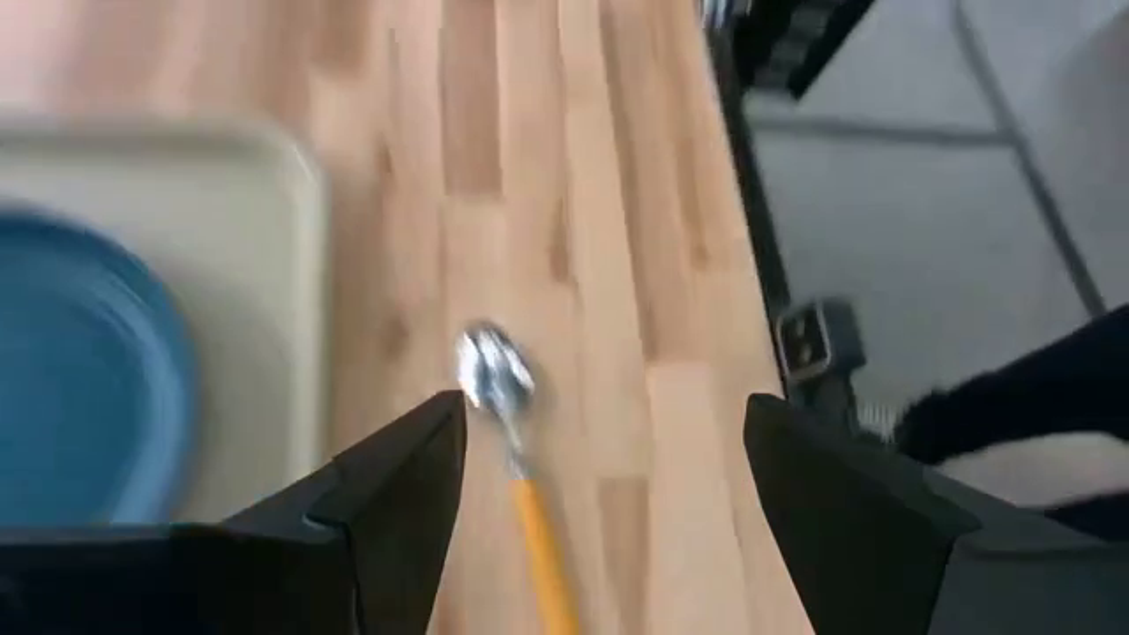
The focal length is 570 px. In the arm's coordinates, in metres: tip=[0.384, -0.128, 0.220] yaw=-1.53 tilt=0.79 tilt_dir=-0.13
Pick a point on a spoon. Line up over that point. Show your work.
Spoon: at (503, 397)
Spot straight below the gripper: (518, 526)
Offset right in the image ≈ -0.012 m
Offset up in the image ≈ 0.074 m
Image right, in the arm's axes = (cos(yaw), sin(yaw)) = (cos(-1.53), sin(-1.53)) = (0.041, -0.999)
Image up, in the arm's axes = (-sin(yaw), cos(yaw)) = (0.999, 0.041)
Move = offset right × image right + offset up × image up = -0.012 × (0.041, -0.999) + 0.074 × (0.999, 0.041) = (0.073, 0.015) m
Target = tip + move = (0.384, -0.128) + (0.073, 0.015) = (0.457, -0.113) m
Distance to move = √(0.073² + 0.015²) = 0.075 m
Lined up already (within 0.02 m)? 0.075 ≥ 0.02, so no
